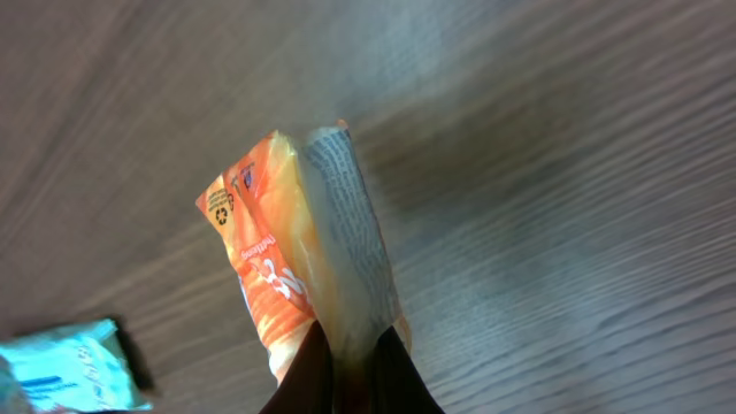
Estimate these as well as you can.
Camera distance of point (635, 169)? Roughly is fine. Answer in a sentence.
The camera sees point (635, 169) at a depth of 0.18 metres.

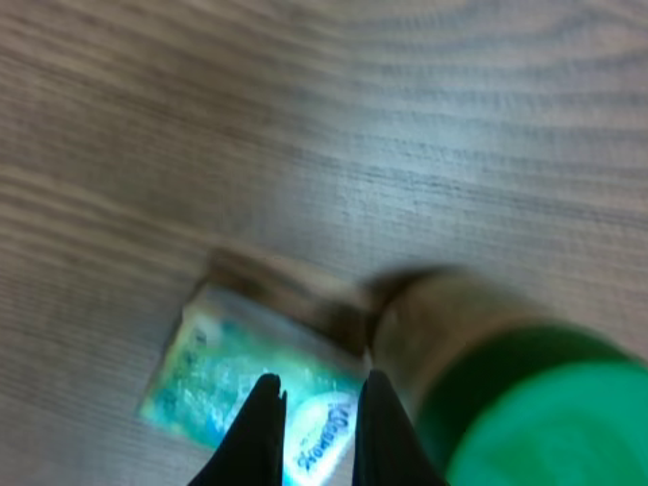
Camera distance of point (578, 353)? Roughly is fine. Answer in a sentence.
The camera sees point (578, 353) at a depth of 0.10 metres.

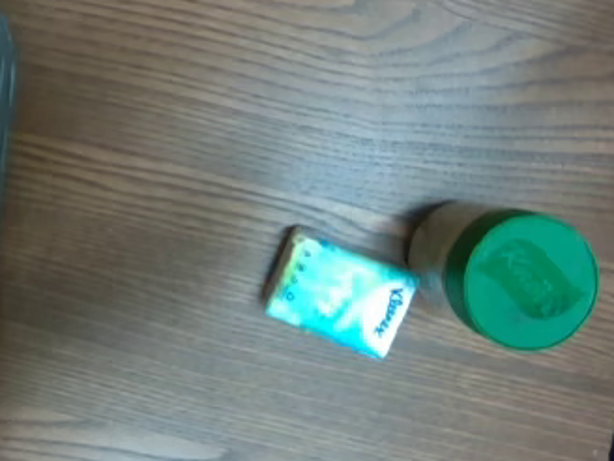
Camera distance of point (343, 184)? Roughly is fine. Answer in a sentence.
The camera sees point (343, 184) at a depth of 0.37 metres.

